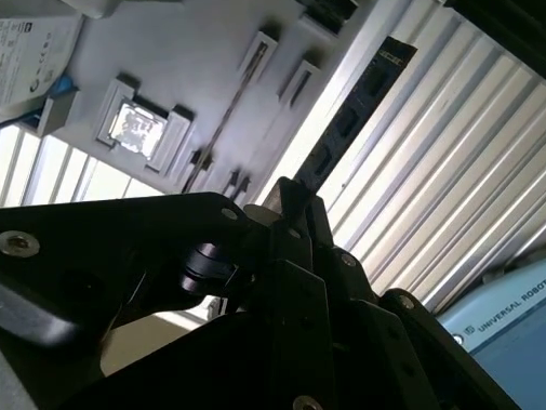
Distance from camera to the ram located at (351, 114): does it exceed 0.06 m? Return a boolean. true
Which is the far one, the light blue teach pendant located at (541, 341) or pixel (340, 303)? light blue teach pendant located at (541, 341)
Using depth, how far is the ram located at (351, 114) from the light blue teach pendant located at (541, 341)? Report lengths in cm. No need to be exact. 38
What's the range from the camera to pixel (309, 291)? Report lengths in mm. 91
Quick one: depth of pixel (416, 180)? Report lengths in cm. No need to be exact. 36
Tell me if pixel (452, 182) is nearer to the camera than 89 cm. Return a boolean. true
